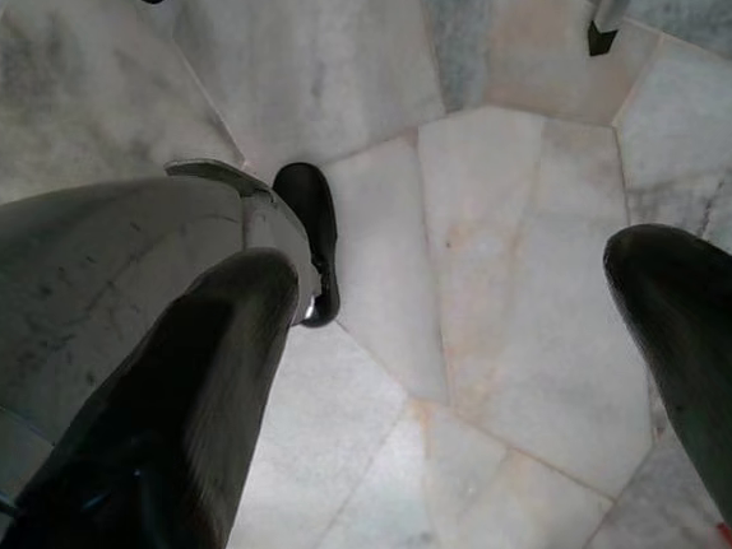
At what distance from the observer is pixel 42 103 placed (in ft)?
1.956

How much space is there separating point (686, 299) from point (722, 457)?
0.022 meters

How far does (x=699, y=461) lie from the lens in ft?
0.253

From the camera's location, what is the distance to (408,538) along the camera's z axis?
2.258 feet

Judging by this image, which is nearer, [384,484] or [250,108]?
[250,108]

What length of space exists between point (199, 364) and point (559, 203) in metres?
0.604

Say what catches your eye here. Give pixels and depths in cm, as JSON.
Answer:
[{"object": "marble floor", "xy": [509, 274], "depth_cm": 62.0}]

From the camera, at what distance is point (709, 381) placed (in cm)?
7.1

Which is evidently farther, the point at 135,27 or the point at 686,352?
the point at 135,27

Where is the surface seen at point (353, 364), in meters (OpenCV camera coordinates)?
(-0.014, 0.112, 0.644)

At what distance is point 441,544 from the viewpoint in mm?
689

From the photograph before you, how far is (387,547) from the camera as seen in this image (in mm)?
692

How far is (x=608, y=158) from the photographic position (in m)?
0.594

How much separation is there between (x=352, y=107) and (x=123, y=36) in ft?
0.888

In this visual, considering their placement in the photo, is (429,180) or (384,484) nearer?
(429,180)

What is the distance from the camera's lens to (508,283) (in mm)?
622

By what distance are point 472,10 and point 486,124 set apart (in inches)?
4.98

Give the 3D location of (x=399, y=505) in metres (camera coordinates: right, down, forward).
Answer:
(0.045, 0.300, 0.679)
